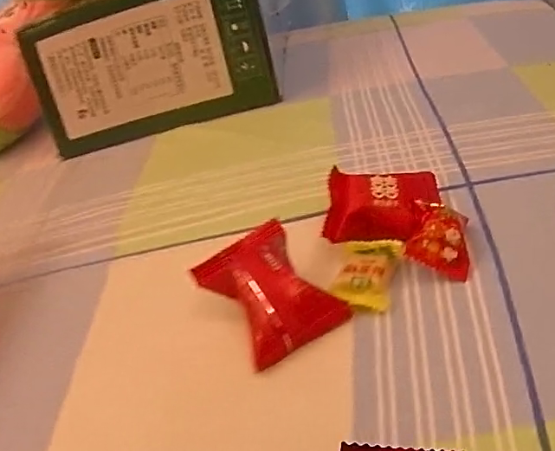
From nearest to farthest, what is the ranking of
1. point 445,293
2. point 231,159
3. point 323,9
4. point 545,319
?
point 545,319 < point 445,293 < point 231,159 < point 323,9

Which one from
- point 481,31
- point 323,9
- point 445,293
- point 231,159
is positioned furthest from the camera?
point 323,9

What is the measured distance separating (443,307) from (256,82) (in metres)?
0.301

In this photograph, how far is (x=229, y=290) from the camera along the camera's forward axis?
12.36 inches

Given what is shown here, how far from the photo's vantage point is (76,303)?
377 millimetres

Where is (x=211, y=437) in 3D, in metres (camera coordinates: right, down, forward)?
(-0.030, 0.088, 0.264)

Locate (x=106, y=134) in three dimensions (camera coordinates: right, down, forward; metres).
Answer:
(-0.151, -0.082, 0.556)

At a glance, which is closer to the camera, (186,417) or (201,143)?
(186,417)

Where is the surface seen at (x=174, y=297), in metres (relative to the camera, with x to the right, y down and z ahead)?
(-0.057, 0.038, 0.353)

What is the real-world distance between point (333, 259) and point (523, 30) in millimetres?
379

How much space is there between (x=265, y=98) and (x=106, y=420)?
322 millimetres

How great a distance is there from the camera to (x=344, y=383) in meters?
0.269

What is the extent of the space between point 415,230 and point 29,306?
0.241 metres

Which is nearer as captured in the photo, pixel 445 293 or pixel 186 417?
pixel 186 417

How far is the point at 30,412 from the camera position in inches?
12.16

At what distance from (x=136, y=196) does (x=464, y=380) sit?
286 mm

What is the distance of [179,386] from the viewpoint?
0.971 ft

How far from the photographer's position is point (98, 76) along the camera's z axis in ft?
1.740

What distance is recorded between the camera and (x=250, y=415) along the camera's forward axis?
0.269m

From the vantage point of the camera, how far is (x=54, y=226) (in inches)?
18.13

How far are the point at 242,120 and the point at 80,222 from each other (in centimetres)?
15.8

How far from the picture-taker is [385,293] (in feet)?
0.996

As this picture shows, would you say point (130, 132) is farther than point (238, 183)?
Yes
